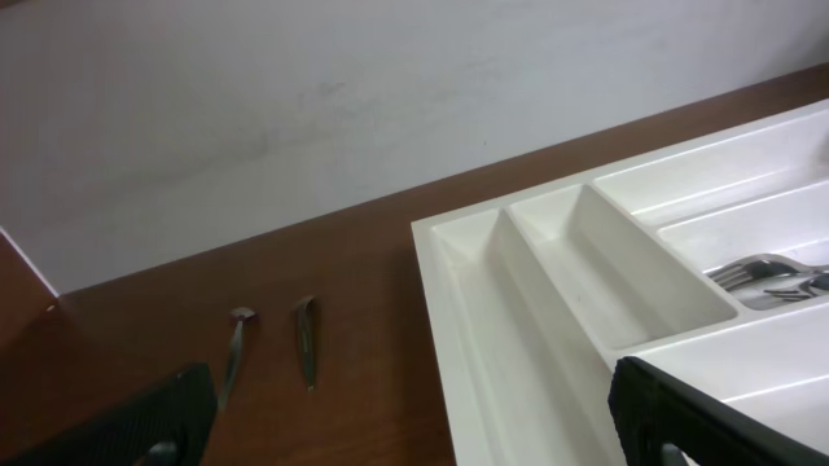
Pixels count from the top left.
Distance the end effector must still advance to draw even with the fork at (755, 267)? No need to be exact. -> 201 mm
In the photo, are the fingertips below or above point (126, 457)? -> above
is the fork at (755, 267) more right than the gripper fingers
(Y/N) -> Y
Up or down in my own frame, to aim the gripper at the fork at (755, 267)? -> down
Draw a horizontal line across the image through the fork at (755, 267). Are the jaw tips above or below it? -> below
